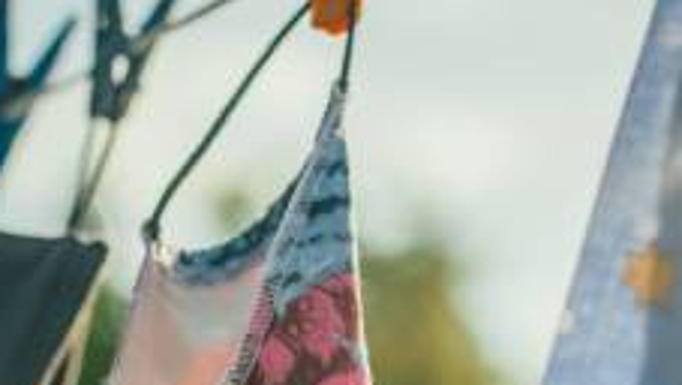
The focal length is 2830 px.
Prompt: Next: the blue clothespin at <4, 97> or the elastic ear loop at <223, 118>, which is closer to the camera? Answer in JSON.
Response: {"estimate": "elastic ear loop"}

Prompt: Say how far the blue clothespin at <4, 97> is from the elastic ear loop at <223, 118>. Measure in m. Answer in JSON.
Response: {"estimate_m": 0.157}

